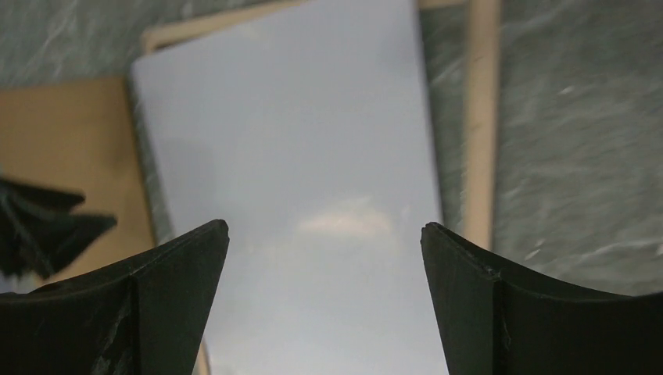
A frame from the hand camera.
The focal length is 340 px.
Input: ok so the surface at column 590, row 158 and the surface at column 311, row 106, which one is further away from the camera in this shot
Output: the surface at column 311, row 106
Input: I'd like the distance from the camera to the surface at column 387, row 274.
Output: about 32.7cm
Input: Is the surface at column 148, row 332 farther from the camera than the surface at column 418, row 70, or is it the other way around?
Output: the surface at column 418, row 70
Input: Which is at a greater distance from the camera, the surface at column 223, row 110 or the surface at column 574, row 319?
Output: the surface at column 223, row 110
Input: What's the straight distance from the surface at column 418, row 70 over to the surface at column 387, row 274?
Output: about 18.7cm
